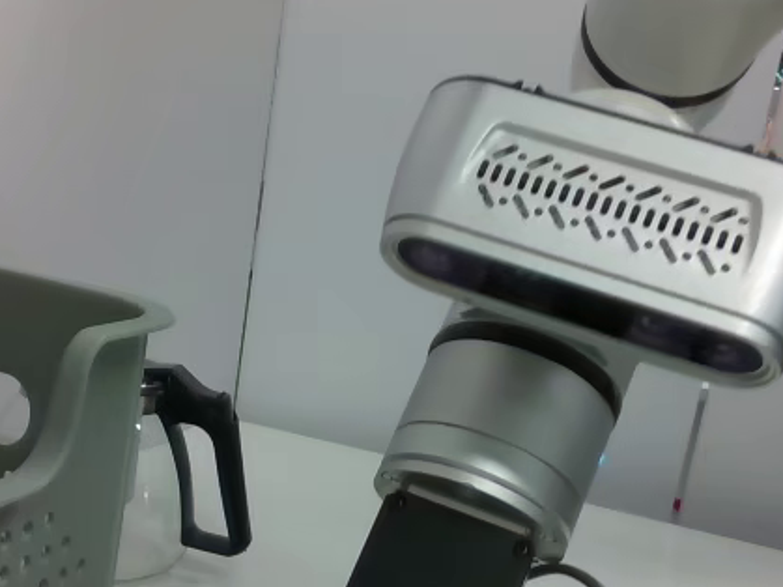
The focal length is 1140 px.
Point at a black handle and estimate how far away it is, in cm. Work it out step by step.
Location: (178, 399)
Edge pixels: (179, 366), (230, 556)
Size in the image = sqrt((230 - 179)^2 + (556 - 366)^2) = 197 px
Real size ≈ 11.3 cm
Distance from the camera = focal length * real size / size in the image = 1140 * 11.3 / 197 = 65.4 cm
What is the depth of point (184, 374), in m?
0.62
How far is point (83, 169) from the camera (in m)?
0.75
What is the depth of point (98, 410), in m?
0.33
